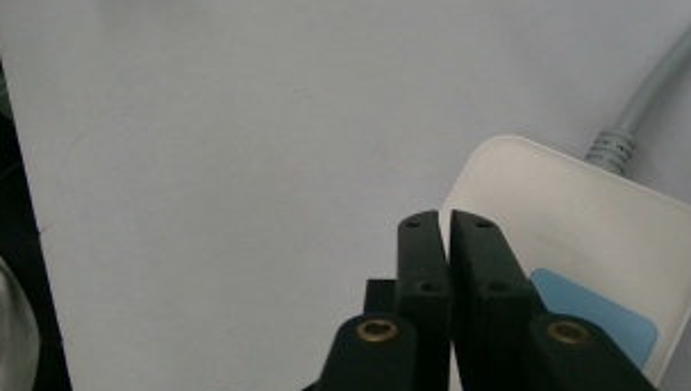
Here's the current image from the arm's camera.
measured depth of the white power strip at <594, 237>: 13 centimeters
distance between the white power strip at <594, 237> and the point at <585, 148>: 5 centimeters
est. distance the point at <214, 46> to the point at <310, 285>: 12 centimeters
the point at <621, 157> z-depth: 14 centimeters
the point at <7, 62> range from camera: 28 centimeters
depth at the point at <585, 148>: 16 centimeters
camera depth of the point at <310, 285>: 18 centimeters
